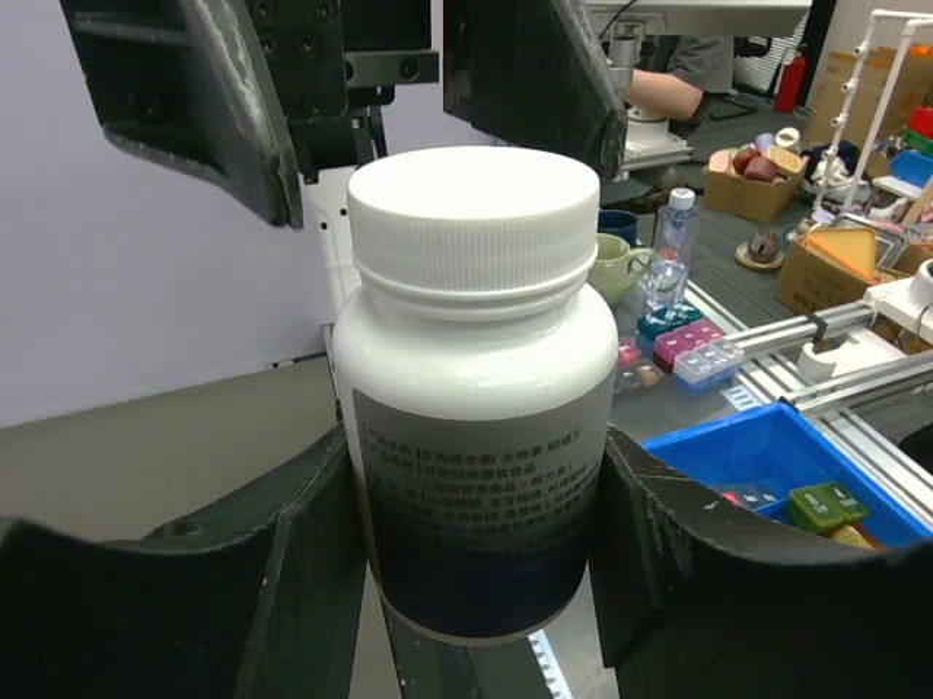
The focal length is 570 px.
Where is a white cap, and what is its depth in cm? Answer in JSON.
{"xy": [484, 222], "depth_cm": 7.3}
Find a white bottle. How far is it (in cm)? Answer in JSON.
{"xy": [477, 342], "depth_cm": 8.5}
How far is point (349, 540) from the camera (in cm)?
10.9
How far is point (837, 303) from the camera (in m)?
2.000
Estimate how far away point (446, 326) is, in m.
0.084
